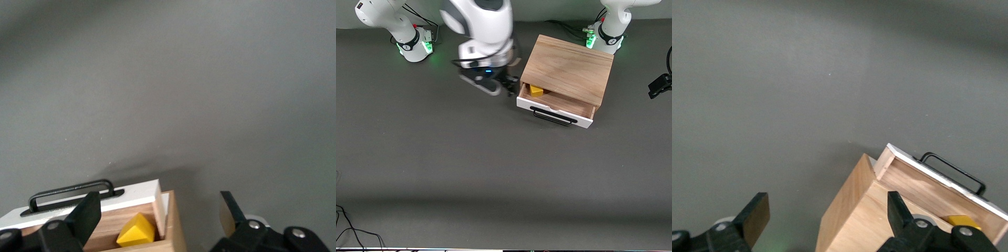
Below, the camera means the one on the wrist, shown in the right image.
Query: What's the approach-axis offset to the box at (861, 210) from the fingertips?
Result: 0.245 metres
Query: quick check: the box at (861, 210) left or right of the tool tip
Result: right
